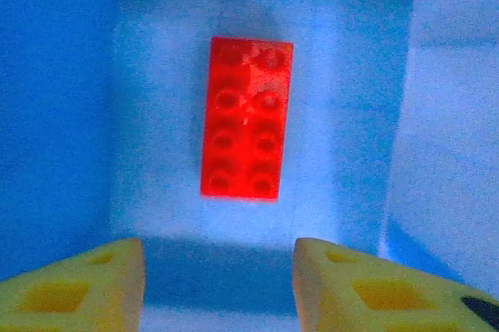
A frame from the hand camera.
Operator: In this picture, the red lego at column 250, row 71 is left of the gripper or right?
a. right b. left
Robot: a
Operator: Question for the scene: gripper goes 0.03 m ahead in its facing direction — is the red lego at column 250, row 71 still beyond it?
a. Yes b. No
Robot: a
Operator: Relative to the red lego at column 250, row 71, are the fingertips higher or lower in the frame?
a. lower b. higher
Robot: a
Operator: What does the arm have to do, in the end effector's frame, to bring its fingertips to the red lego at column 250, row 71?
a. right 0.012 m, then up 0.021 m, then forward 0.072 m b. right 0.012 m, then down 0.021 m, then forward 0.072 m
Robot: a
